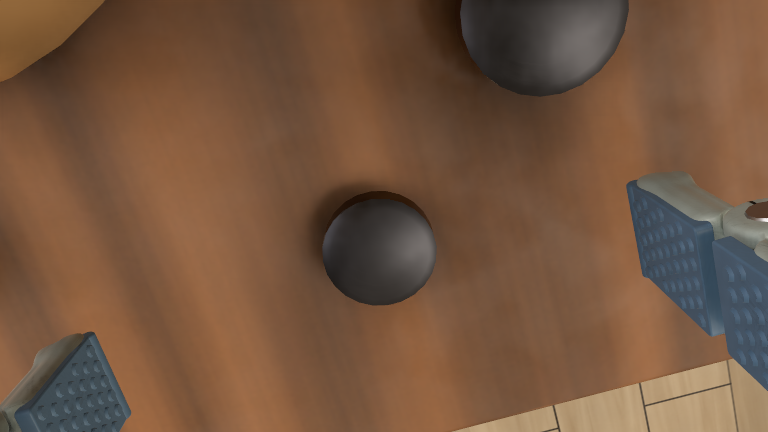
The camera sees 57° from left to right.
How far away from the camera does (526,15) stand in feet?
0.57

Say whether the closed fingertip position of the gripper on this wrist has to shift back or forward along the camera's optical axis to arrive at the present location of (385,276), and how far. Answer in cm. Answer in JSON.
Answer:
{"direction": "forward", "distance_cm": 3.1}

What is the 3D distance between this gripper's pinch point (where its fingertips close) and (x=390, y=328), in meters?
0.05

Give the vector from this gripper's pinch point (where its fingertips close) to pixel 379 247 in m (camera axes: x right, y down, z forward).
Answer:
(0.002, -0.013, 0.028)

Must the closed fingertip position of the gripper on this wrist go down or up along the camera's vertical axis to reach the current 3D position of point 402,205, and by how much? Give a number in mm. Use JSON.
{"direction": "up", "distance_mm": 25}

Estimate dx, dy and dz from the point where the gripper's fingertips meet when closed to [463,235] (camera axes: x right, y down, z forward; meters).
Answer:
(0.027, -0.016, 0.037)

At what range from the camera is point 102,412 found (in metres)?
0.17

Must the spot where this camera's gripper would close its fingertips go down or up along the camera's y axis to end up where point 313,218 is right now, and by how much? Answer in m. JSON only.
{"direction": "up", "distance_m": 0.021}

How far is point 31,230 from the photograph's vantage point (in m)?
0.20

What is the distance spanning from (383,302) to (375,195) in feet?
0.10

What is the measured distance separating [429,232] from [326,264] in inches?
1.18

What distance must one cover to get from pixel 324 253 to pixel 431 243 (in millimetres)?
30

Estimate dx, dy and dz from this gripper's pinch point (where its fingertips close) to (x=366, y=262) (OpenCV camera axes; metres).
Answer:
(-0.001, -0.009, 0.029)

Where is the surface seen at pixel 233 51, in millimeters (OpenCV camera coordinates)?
(-40, -43, 188)

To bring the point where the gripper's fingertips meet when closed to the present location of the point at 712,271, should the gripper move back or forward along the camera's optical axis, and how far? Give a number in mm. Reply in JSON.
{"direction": "back", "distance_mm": 33}

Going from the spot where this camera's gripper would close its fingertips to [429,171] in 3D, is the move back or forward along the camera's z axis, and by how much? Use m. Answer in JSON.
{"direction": "forward", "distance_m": 0.031}

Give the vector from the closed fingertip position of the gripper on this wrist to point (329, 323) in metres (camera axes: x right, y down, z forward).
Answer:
(-0.013, 0.010, 0.045)

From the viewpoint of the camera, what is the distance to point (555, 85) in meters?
0.18

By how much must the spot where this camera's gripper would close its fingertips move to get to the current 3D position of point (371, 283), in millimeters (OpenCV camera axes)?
(0, -3, 31)

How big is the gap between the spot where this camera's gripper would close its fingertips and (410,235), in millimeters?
34
